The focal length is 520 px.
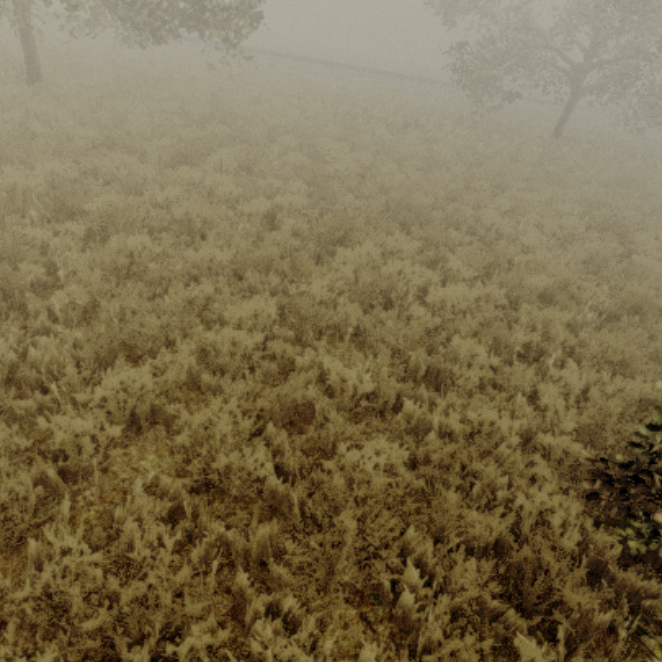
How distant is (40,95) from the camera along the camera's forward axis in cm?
1453

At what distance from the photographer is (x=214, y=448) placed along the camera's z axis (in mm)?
4482

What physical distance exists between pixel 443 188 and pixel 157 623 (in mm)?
12360

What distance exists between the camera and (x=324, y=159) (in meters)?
14.4

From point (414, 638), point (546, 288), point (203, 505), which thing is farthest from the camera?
point (546, 288)

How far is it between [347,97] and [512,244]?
18.7 metres

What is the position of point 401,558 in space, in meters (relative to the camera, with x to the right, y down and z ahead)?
(0.57, 1.80, 4.25)

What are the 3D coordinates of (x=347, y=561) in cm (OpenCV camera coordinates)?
(12, 168, 393)

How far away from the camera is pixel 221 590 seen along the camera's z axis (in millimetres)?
3904

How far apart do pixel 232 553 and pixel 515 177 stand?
1425 centimetres

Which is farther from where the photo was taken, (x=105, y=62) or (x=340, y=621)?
(x=105, y=62)

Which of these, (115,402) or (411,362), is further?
(411,362)

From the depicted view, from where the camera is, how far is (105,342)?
5.37 meters

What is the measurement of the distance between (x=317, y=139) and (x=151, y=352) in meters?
10.4

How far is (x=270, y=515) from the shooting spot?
4.51 m

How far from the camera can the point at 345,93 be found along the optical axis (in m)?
24.9

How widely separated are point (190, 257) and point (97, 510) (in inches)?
147

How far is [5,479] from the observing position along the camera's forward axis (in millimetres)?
3847

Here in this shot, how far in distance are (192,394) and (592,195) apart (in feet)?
45.3

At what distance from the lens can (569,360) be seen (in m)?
6.95

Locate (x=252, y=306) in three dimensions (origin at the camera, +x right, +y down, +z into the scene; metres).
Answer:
(-0.91, -0.30, 6.11)

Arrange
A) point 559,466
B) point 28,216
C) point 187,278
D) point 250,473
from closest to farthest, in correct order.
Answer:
1. point 250,473
2. point 559,466
3. point 187,278
4. point 28,216

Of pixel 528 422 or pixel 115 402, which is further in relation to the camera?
pixel 528 422
